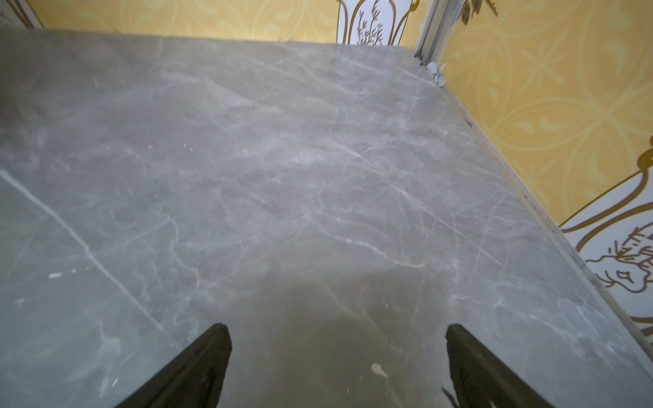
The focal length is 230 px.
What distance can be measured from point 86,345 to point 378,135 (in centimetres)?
27.4

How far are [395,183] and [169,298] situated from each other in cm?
19.6

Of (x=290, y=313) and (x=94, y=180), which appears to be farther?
(x=94, y=180)

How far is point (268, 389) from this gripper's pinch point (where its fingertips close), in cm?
6.4

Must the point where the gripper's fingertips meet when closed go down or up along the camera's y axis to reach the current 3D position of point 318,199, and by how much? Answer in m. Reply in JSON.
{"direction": "up", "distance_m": 0.056}

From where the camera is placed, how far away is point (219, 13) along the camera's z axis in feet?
1.167

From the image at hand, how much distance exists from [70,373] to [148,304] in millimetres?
40

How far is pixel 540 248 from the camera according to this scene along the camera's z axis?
20.1 cm

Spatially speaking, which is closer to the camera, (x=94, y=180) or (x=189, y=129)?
(x=94, y=180)

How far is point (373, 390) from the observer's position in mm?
131

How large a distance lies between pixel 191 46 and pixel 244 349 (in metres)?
0.374

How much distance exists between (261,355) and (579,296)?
0.787ft

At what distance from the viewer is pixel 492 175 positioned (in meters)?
0.247

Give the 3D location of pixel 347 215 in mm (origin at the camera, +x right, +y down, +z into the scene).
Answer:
(12, 8, 195)

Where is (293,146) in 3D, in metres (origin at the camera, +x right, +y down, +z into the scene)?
(-0.041, -0.057, 0.235)

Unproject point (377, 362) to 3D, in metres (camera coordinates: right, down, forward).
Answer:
(0.026, 0.088, 0.139)

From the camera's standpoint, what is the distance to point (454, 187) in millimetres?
230

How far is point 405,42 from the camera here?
448 millimetres

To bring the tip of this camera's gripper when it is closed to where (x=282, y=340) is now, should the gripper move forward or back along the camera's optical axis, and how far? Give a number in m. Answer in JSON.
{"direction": "forward", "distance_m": 0.044}

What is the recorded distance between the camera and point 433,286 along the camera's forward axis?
0.170 meters

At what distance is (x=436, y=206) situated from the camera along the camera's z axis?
21.2 cm

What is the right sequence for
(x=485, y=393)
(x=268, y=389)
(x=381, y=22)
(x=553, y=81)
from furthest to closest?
(x=381, y=22), (x=553, y=81), (x=268, y=389), (x=485, y=393)

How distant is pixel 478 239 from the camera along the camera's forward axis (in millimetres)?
198

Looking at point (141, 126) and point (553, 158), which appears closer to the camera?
point (141, 126)

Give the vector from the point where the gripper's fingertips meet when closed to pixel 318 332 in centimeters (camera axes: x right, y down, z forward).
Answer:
(-1.0, 2.3, 4.9)

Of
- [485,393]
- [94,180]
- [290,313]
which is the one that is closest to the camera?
[485,393]

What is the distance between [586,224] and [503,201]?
11.0cm
